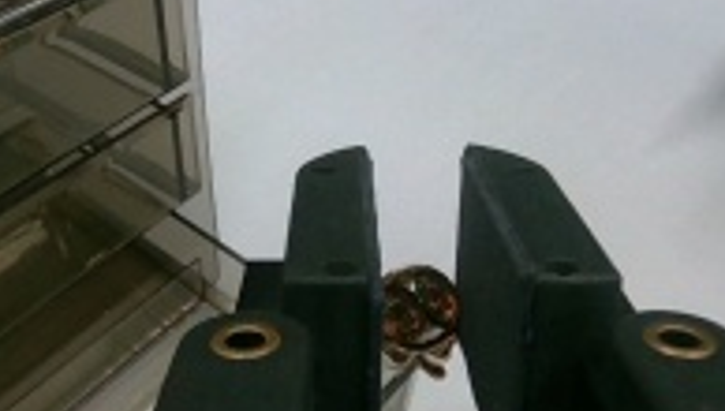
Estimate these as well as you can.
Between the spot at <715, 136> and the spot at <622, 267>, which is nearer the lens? spot at <622, 267>
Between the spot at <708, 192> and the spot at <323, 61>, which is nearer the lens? spot at <708, 192>
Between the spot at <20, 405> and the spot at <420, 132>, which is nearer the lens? spot at <20, 405>
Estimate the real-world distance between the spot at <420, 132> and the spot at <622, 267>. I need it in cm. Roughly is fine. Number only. 9
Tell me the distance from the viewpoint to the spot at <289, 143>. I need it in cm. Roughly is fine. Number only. 29
